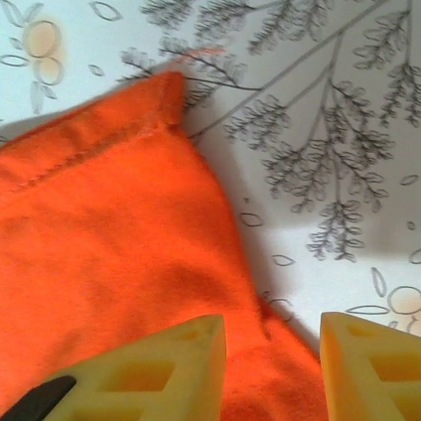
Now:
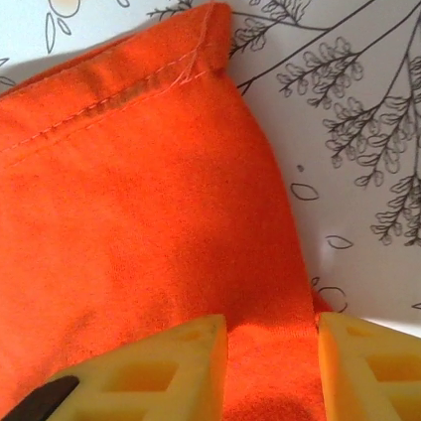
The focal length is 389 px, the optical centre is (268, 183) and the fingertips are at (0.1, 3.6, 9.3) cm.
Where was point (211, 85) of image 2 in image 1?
[169, 138]
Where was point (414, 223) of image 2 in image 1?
[341, 241]
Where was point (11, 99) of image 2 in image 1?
[4, 154]
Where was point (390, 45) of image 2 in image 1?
[309, 99]
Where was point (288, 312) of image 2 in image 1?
[244, 322]
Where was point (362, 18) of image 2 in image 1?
[286, 80]
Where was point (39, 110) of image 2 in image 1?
[28, 162]
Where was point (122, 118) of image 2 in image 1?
[98, 166]
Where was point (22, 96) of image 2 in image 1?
[13, 151]
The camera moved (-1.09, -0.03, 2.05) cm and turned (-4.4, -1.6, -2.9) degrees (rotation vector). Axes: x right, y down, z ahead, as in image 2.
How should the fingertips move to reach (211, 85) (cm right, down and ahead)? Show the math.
Same point in image 1: (169, 138)
Lens distortion: small
Without the rotation = (169, 138) rotated by (4.4, 1.6, 2.9) degrees = (183, 103)
Parallax in x = 183 − 211 = -28 px
Pixels from centre = 183 − 268 = -85 px
Depth = (focal length × move right − pixels from centre × move ahead) / parallax = (389 × (-1.09) − (-85) × 2.05) / (-28) = (-424.01 − (-174.25)) / (-28) = -249.76 / (-28) = 8.9 cm
Right of the camera = (x − centre x) × depth / focal length = (211 − 268) × 8.9 / 389 = -1.3 cm
Down from the camera = (y − centre y) × depth / focal length = (85 − 183) × 8.9 / 389 = -2.2 cm
Offset = (right, down, depth) − fingertips = (-1.3, -2.2, 8.9) − (0.1, 3.6, 9.3) = (-1.4, -5.8, -0.4) cm
Would closing now pinch that exact spot? no
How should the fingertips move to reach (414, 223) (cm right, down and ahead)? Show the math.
Same point in image 1: (341, 241)
Lens distortion: small
Without the rotation = (341, 241) rotated by (4.4, 1.6, 2.9) degrees = (349, 215)
Parallax in x = 349 − 414 = -65 px
Pixels from centre = 349 − 268 = 81 px
Depth = (focal length × move right − pixels from centre × move ahead) / parallax = (389 × (-1.09) − 81 × 2.05) / (-65) = (-424.01 − 166.05) / (-65) = -590.06 / (-65) = 9.1 cm
Right of the camera = (x − centre x) × depth / focal length = (414 − 268) × 9.1 / 389 = 3.4 cm
Down from the camera = (y − centre y) × depth / focal length = (223 − 183) × 9.1 / 389 = 0.9 cm
Offset = (right, down, depth) − fingertips = (3.4, 0.9, 9.1) − (0.1, 3.6, 9.3) = (3.3, -2.7, -0.2) cm
Would closing now pinch that exact spot? no
